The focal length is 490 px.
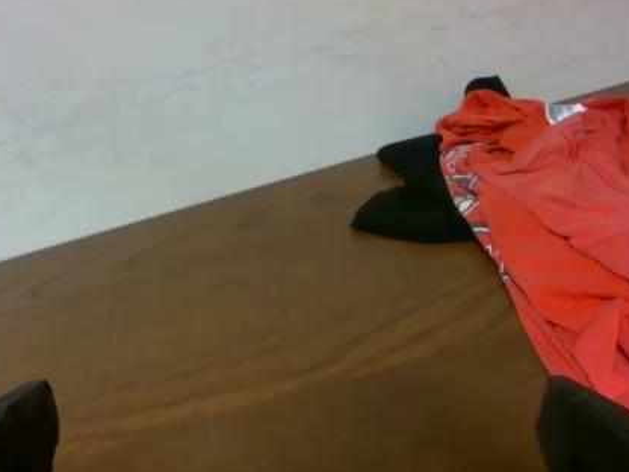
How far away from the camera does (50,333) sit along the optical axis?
1.450 feet

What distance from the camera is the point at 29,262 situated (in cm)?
58.6

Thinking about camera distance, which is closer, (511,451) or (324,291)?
(511,451)

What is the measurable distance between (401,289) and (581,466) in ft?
1.004

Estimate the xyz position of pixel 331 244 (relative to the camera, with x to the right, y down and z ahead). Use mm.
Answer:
(16, 8, 470)

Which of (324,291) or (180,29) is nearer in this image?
(324,291)

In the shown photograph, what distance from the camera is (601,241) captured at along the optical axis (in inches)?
13.95

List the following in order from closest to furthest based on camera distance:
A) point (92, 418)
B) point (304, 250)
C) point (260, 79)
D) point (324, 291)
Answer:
point (92, 418) → point (324, 291) → point (304, 250) → point (260, 79)

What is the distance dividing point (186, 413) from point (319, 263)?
178mm

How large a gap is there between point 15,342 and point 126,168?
0.234m

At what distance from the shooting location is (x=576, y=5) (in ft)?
1.927

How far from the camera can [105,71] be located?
526 mm

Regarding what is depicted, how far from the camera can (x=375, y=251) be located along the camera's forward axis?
0.444 metres

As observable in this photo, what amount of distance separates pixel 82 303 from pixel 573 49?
2.093 ft

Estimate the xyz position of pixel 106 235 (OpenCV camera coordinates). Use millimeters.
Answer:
(-260, -1, 600)

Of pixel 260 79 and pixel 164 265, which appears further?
pixel 260 79

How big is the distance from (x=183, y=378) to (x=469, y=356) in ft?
0.657

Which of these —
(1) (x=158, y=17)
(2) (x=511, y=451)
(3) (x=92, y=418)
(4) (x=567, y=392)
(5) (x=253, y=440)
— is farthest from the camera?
(1) (x=158, y=17)

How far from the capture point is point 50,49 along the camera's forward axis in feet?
1.660

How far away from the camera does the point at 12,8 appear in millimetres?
482

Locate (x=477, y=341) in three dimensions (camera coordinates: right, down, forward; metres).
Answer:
(0.107, 0.070, 0.328)

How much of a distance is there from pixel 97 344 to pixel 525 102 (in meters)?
0.491

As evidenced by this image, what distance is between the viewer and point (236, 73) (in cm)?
55.2
